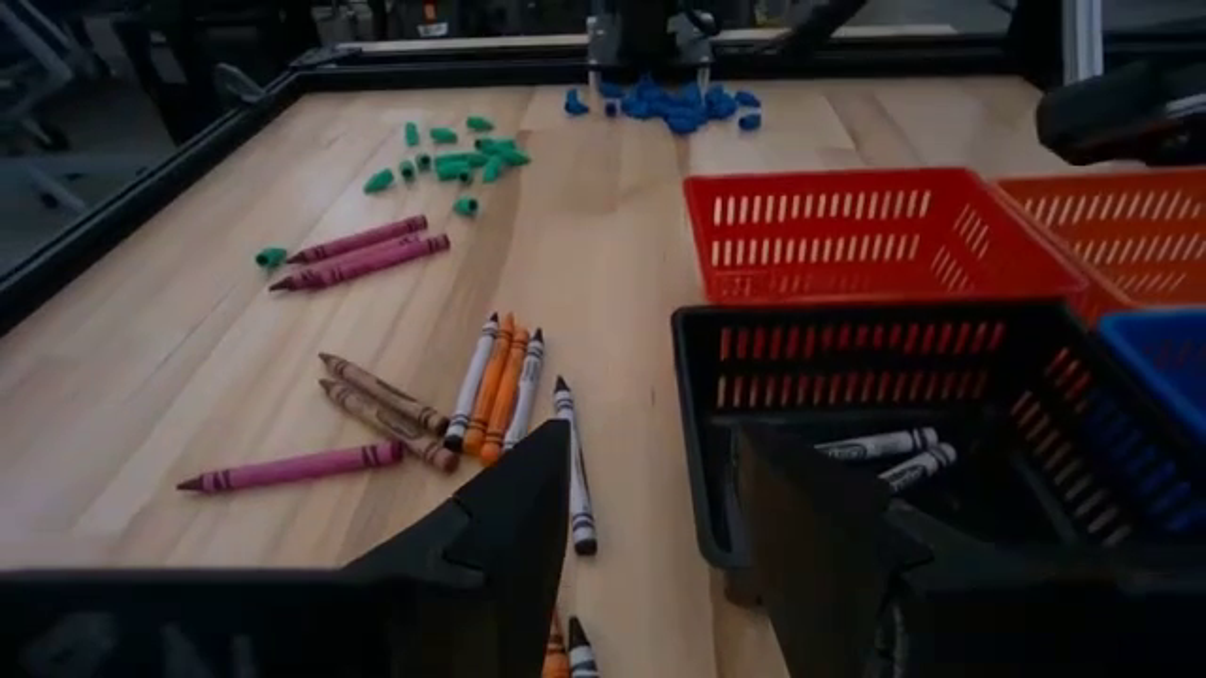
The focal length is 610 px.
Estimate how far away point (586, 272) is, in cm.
36.4
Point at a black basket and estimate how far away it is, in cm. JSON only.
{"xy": [1075, 471], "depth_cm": 22.1}
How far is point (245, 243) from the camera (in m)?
0.410
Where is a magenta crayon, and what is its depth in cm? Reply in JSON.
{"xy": [308, 468], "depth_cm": 25.6}
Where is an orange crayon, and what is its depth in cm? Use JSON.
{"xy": [509, 385], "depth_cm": 28.6}
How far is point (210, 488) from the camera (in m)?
0.251
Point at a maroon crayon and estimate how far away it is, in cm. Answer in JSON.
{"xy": [332, 247], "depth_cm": 38.6}
